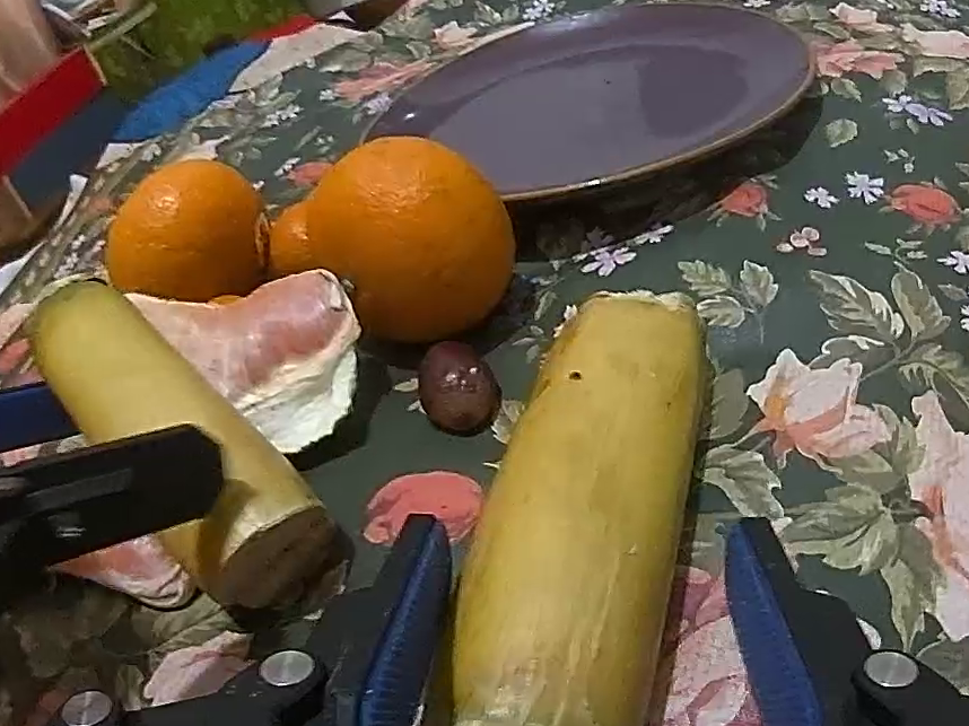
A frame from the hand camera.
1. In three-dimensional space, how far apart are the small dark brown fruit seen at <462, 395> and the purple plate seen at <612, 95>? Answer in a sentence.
The real-world distance between the small dark brown fruit seen at <462, 395> and the purple plate seen at <612, 95> is approximately 17.5cm.
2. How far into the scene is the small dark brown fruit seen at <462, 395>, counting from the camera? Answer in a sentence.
The camera sees the small dark brown fruit seen at <462, 395> at a depth of 17.5cm.
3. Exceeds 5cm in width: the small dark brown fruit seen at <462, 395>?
nope
